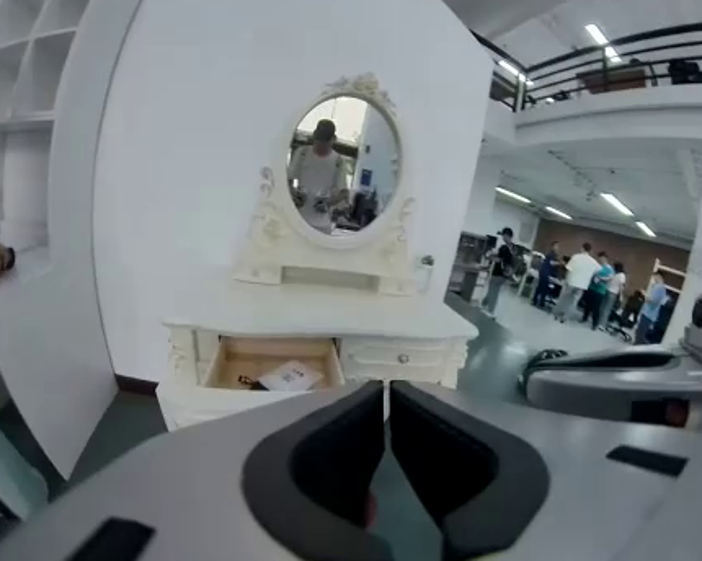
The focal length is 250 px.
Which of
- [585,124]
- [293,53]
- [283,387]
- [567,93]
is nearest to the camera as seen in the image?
[283,387]

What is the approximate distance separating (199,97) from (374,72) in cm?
67.5

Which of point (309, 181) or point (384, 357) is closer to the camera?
point (384, 357)

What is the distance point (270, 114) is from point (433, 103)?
0.68 metres

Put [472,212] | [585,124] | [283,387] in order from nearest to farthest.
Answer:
[283,387]
[585,124]
[472,212]

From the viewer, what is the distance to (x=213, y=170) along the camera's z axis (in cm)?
82.2

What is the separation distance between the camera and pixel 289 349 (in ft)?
2.37

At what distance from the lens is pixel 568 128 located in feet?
5.52

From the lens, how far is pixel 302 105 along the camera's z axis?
2.579 feet

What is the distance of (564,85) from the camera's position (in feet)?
6.34

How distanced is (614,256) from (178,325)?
6591 mm

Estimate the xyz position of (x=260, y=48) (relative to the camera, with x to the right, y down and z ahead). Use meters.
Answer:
(-0.370, -0.854, 0.685)

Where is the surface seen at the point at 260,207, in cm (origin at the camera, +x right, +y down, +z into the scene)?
(-34.2, -26.7, 88.4)

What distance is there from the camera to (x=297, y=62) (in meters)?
0.73

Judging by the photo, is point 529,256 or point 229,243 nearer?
point 229,243

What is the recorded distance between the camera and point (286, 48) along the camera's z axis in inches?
27.50

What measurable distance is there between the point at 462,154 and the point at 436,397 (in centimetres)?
121.0

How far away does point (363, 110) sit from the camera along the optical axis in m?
0.84

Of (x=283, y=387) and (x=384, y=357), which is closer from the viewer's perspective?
(x=283, y=387)

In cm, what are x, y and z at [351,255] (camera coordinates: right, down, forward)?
(0.2, -10.5, 101.5)

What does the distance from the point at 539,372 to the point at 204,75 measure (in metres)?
1.20

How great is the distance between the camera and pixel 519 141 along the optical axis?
248.6 centimetres

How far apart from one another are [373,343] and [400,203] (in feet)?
1.95
